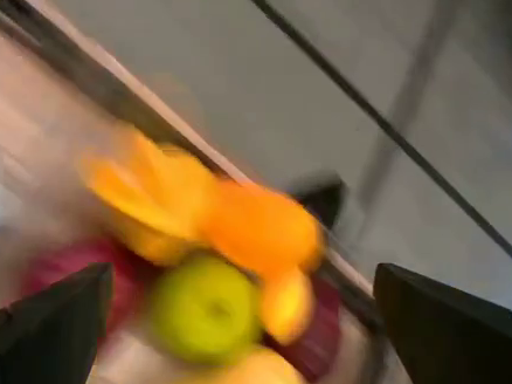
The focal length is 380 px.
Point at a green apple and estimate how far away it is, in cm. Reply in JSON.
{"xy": [209, 310], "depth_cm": 23.9}
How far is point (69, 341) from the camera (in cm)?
8.1
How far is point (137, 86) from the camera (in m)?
0.318
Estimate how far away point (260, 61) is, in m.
1.619
